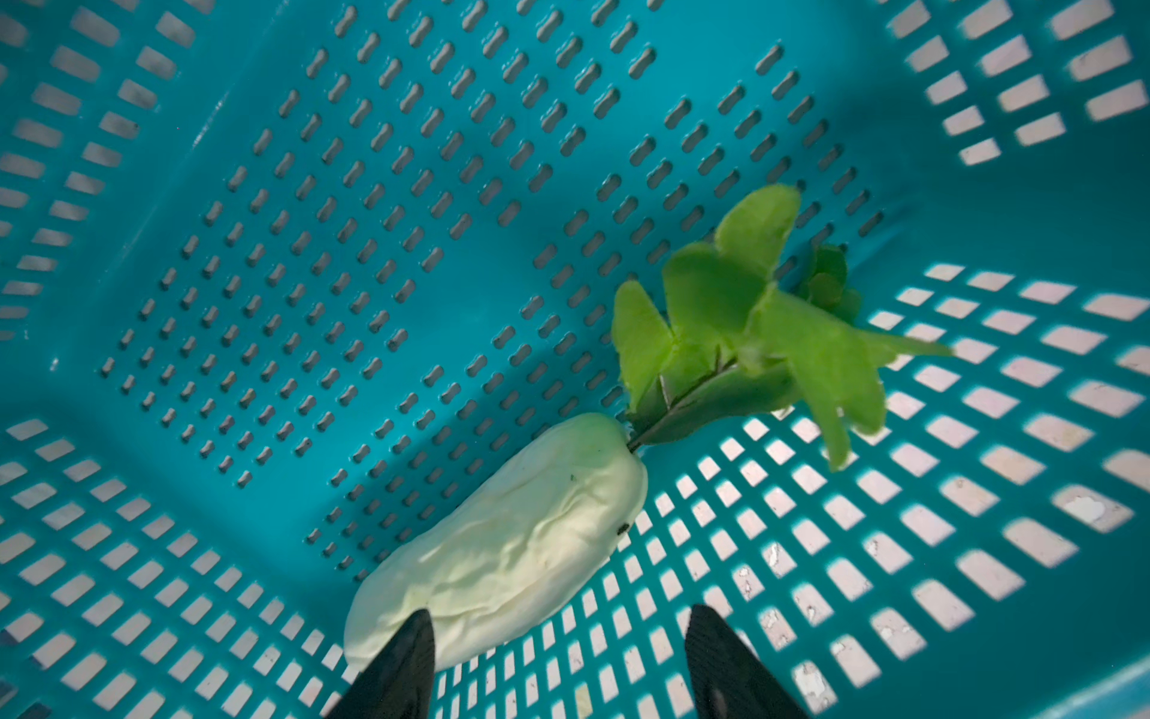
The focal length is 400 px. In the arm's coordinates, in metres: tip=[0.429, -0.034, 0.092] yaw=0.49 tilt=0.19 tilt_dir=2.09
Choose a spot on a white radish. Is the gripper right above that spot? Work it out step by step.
White radish: pixel (523, 541)
Going straight down, the gripper lands at: (556, 534)
Offset right in the image ≈ -0.011 m
Offset up in the image ≈ -0.003 m
Image right, in the arm's axes = (cos(yaw), sin(yaw)) = (cos(0.49), sin(0.49)) = (0.882, 0.471)
Image up, in the arm's axes = (-sin(yaw), cos(yaw)) = (-0.471, 0.882)
Move = offset right * image right + offset up * image up = -0.011 * (0.882, 0.471) + (-0.003) * (-0.471, 0.882) = (-0.008, -0.008) m
Goal = tip + move = (0.429, -0.034) + (-0.008, -0.008) = (0.421, -0.042) m
Distance to move = sqrt((-0.008)^2 + (-0.008)^2) = 0.011 m
Lined up (within 0.02 m)? 0.011 < 0.02, so yes
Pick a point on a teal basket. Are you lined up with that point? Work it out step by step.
Teal basket: pixel (373, 186)
Going straight down, the gripper lands at: (556, 534)
Offset right in the image ≈ -0.064 m
Offset up in the image ≈ 0.102 m
Image right, in the arm's axes = (cos(yaw), sin(yaw)) = (cos(0.49), sin(0.49)) = (0.882, 0.471)
Image up, in the arm's axes = (-sin(yaw), cos(yaw)) = (-0.471, 0.882)
Move = offset right * image right + offset up * image up = -0.064 * (0.882, 0.471) + 0.102 * (-0.471, 0.882) = (-0.104, 0.060) m
Goal = tip + move = (0.429, -0.034) + (-0.104, 0.060) = (0.325, 0.026) m
Distance to move = sqrt((-0.104)^2 + 0.060^2) = 0.120 m
Lined up (within 0.02 m)? 0.120 >= 0.02, so no
